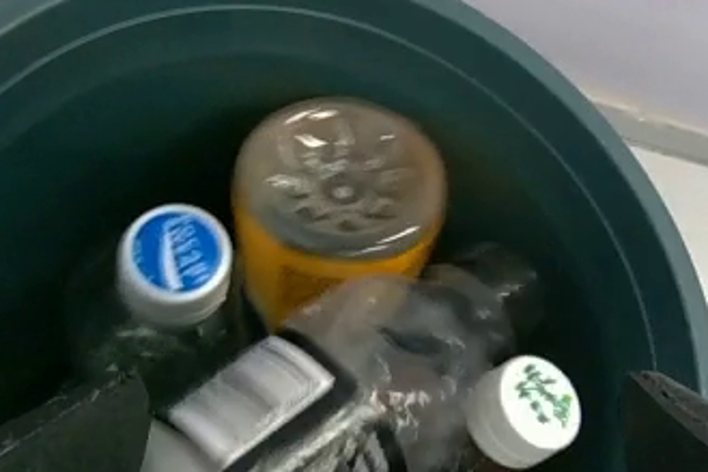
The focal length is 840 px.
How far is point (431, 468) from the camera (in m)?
0.237
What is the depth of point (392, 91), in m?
0.262
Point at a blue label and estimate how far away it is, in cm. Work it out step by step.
Pixel: (179, 253)
Edges: (140, 270), (217, 232)
Size in the image = √((217 - 140)² + (270 - 232)²) = 86 px
Actual size ≈ 2.3 cm
Distance = focal length × actual size / size in the image = 840 × 2.3 / 86 = 22.5 cm
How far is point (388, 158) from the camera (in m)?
0.256
